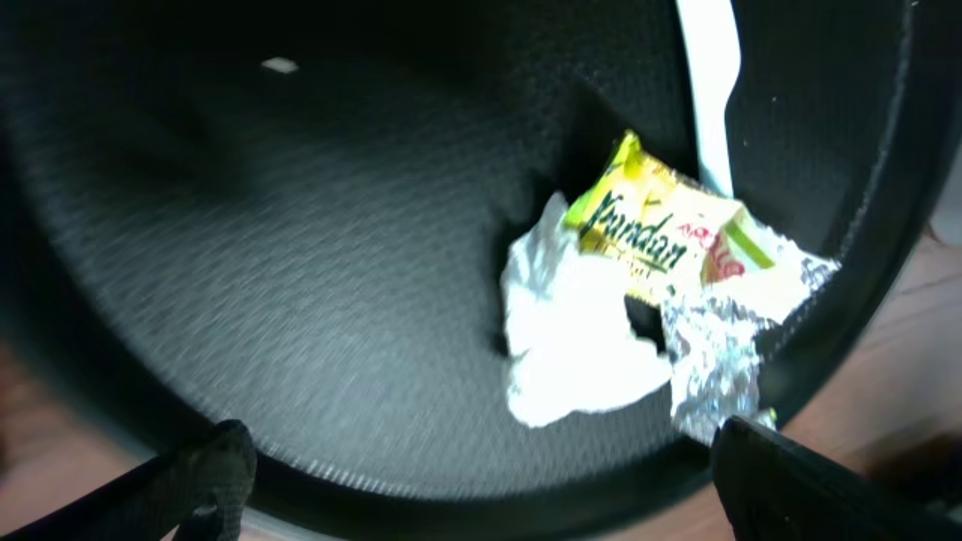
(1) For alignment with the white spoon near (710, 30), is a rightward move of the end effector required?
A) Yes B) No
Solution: A) Yes
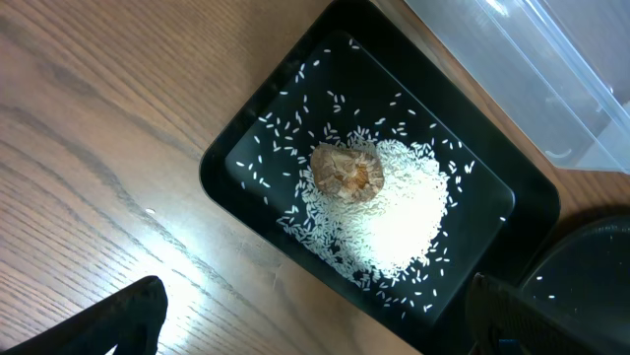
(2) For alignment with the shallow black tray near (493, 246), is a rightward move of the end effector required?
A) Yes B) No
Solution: A) Yes
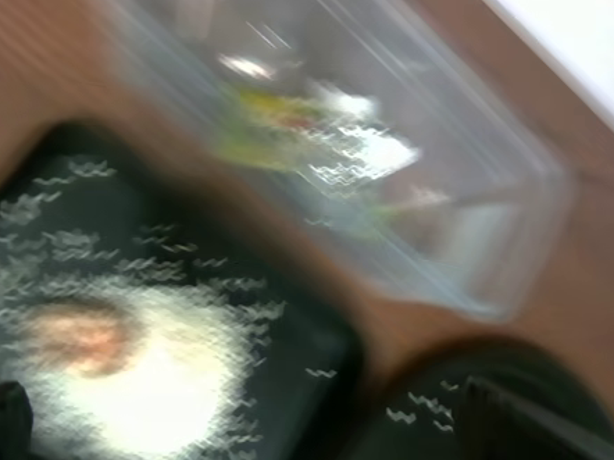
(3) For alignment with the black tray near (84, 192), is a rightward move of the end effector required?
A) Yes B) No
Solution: B) No
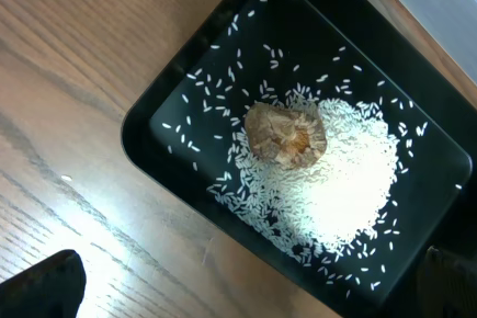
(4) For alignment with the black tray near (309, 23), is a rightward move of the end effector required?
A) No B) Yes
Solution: B) Yes
